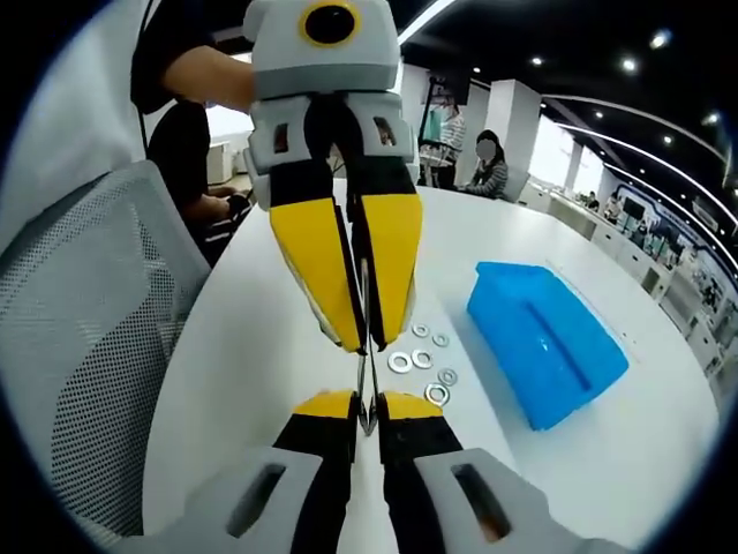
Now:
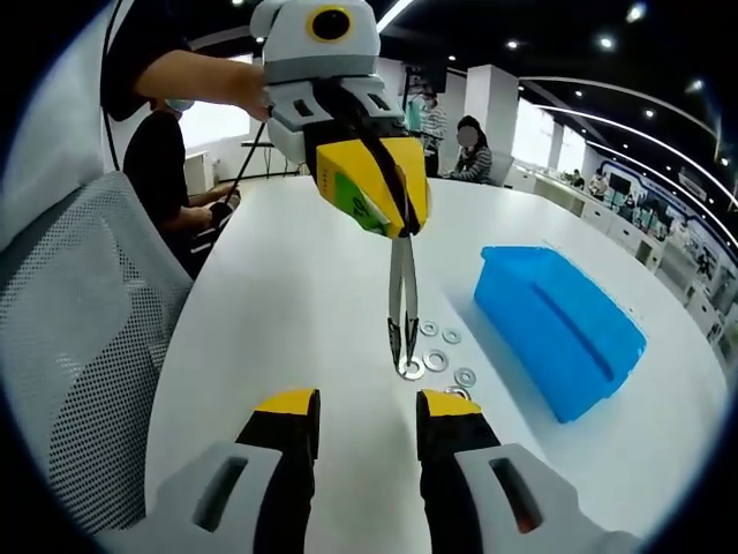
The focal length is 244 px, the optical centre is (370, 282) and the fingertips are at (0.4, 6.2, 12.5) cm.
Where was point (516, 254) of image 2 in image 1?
[509, 271]
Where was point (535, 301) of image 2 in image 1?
[525, 317]
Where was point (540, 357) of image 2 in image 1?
[519, 367]
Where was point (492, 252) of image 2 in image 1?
[487, 267]
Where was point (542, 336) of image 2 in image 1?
[522, 347]
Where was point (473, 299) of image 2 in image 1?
[466, 309]
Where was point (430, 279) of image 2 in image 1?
[429, 287]
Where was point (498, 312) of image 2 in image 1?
[488, 323]
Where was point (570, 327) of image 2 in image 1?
[556, 343]
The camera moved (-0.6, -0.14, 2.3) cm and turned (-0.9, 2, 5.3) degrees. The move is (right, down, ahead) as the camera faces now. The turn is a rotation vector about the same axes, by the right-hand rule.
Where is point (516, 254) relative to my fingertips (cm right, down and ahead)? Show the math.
In image 1: (509, 271)
Lens distortion: large, but it has little effect on this depth
Without the rotation = (509, 271) rotated by (0.9, -2, -5.3) degrees = (496, 255)
Disparity in x = 496 - 516 = -20 px
Pixels from centre = 496 - 370 = 126 px
Depth = (focal length * move right - pixels from centre * move ahead) / disparity = (244 * (-0.6) - 126 * 2.3) / (-20) = (-146.4 - 289.8) / (-20) = -436.2 / (-20) = 21.8 cm
Right of the camera ~ 15.0 cm
Down from the camera ~ -2.9 cm
Offset = (right, down, depth) - fingertips = (15.0, -2.9, 21.8) - (0.4, 6.2, 12.5) = (14.6, -9.1, 9.3) cm
Between the fingers? no
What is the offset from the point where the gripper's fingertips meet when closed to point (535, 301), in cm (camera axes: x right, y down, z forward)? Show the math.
In image 1: (525, 317)
Lens distortion: too large to triangulate
Estimated depth ~ 14.8 cm
Right of the camera ~ 12.1 cm
Down from the camera ~ 1.4 cm
Offset = (right, down, depth) - fingertips = (12.1, 1.4, 14.8) - (0.4, 6.2, 12.5) = (11.7, -4.8, 2.3) cm
Between the fingers? no
